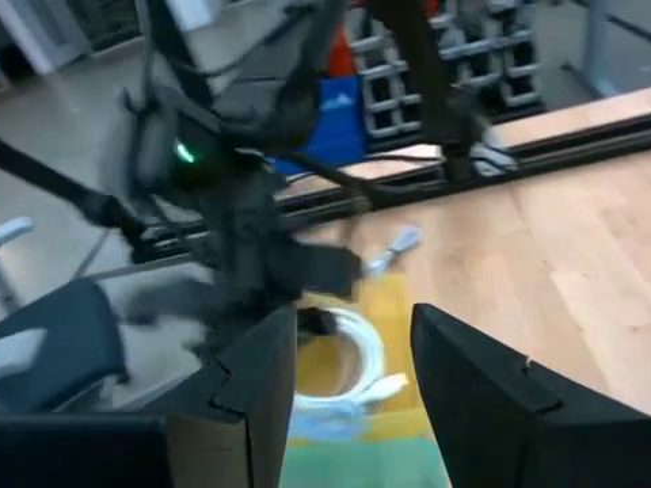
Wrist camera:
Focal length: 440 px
Q1. I'd like to know which is nearer the camera: the surface at column 521, row 289 or the surface at column 274, row 286.
A1. the surface at column 274, row 286

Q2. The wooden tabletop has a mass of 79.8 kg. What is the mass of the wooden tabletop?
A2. The wooden tabletop has a mass of 79.8 kg.

Q3. How far away does the spot at column 341, row 128 sit from the point where this was shot?
A3. roughly 232.7 cm

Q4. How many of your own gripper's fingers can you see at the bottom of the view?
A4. Two of your gripper's fingers are visible.

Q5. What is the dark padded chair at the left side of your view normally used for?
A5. Sitting on

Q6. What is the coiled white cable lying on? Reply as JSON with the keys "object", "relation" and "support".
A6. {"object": "coiled white cable", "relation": "on", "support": "yellow surface"}

